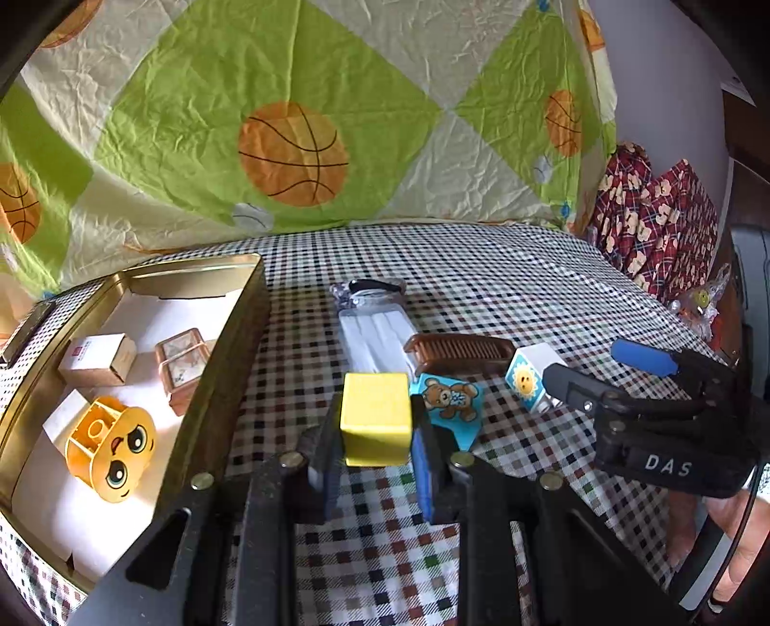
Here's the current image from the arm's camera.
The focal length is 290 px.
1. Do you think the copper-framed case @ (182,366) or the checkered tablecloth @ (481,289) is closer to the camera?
The copper-framed case
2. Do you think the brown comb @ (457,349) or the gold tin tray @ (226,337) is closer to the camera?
The gold tin tray
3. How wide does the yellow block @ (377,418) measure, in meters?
0.025 meters
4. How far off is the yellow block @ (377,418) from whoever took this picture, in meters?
0.099 meters
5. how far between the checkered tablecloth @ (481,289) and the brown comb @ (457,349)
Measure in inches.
6.2 inches
